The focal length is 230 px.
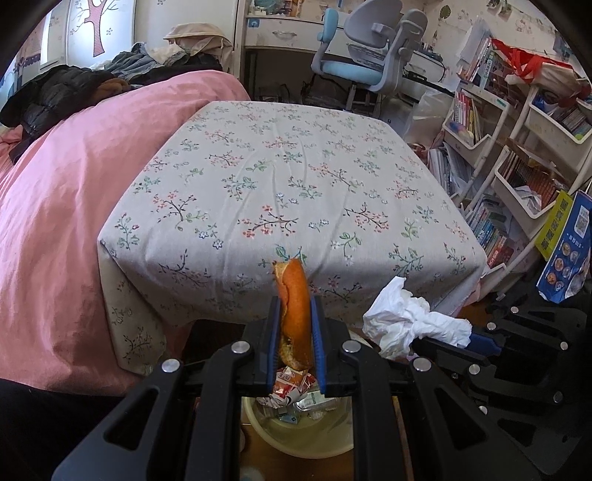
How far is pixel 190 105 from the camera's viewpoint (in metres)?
0.40

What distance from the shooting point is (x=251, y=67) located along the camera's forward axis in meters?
1.21

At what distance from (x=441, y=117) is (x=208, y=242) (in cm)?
114.8

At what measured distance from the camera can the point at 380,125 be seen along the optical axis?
499mm

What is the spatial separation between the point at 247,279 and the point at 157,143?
298 mm

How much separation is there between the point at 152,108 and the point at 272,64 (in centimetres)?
145.6

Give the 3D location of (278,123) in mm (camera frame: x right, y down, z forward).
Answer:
(-37, -253, 411)

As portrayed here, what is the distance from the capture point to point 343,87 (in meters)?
1.40

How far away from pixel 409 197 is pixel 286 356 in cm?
28.4

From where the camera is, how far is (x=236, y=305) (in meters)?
0.24

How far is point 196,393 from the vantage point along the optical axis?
0.204ft

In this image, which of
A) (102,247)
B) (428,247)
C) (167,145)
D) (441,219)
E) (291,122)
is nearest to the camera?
(102,247)

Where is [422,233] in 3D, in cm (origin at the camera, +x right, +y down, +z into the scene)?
(15.3, -1.9, 24.6)

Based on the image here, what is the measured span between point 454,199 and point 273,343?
1.02 m

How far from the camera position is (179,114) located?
367 millimetres

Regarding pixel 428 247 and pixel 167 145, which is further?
pixel 167 145

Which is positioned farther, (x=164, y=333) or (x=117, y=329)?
(x=164, y=333)

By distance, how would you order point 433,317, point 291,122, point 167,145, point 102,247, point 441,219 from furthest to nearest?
1. point 291,122
2. point 167,145
3. point 441,219
4. point 102,247
5. point 433,317

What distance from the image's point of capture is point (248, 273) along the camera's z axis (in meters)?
0.20

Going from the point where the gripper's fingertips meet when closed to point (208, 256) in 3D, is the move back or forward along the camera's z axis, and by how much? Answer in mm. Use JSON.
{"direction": "forward", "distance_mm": 64}

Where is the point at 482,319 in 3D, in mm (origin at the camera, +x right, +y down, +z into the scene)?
(772, 293, 673)

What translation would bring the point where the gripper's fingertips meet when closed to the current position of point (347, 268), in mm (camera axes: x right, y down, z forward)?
(49, -16, 81)

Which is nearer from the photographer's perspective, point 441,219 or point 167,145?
point 441,219

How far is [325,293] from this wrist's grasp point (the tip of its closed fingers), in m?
0.11

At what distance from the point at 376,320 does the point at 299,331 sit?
6.1 cm

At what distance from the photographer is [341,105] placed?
138.7 centimetres

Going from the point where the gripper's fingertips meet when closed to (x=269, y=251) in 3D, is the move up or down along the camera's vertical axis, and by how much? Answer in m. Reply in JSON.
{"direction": "up", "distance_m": 0.033}
